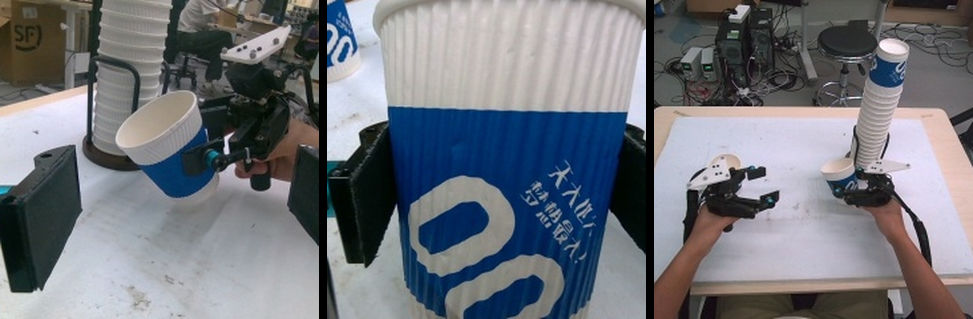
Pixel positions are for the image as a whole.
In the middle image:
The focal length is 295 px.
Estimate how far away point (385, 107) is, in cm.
25.1
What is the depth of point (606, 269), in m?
0.134
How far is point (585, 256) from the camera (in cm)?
7.6
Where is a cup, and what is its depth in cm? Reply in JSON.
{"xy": [506, 162], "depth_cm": 6.2}
